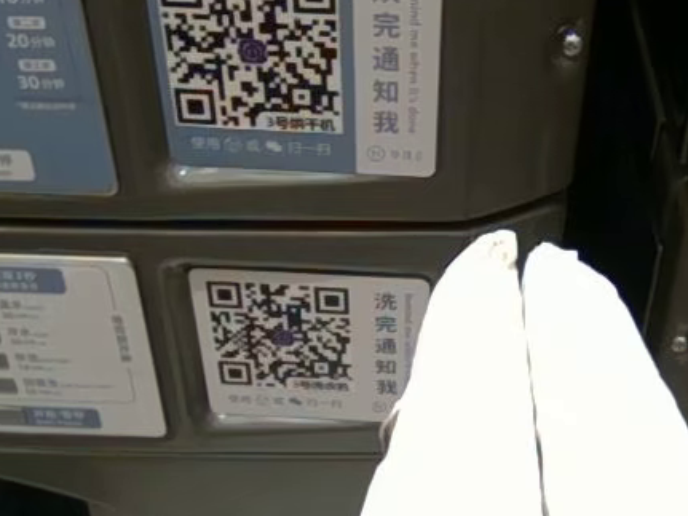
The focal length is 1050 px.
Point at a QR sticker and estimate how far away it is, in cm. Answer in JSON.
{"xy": [249, 18], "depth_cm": 35.3}
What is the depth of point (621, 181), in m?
0.45
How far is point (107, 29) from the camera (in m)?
0.35
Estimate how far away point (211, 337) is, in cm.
45.2
